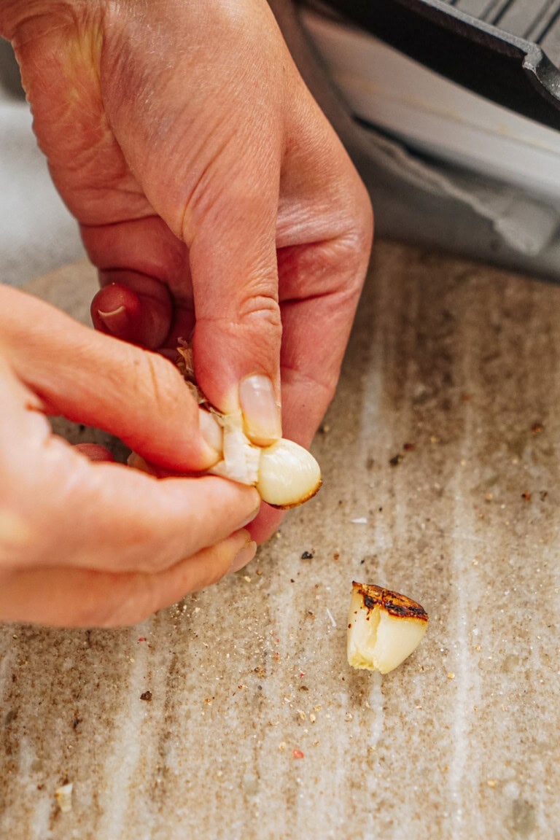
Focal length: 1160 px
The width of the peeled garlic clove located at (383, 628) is 18 mm.
